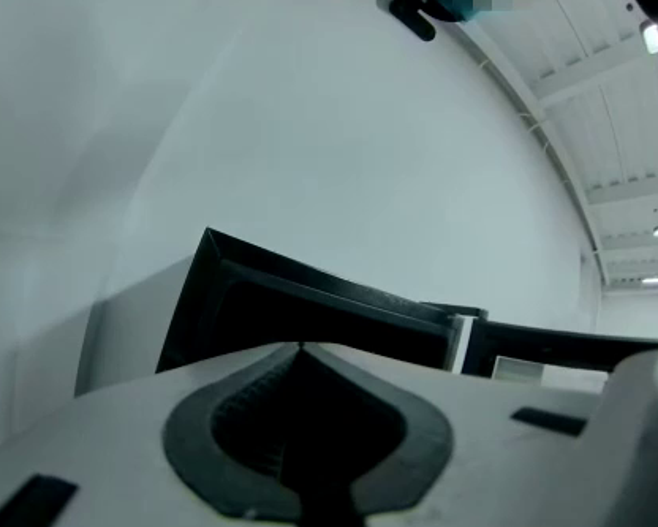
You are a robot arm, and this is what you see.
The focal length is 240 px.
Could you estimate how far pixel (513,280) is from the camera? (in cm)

127.6 centimetres.

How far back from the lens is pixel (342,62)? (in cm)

66.4 centimetres.

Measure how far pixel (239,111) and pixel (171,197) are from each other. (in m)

0.288 metres.

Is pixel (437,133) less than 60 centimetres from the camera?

No.

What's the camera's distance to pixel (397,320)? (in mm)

305 millimetres.

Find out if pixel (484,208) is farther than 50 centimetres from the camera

Yes.

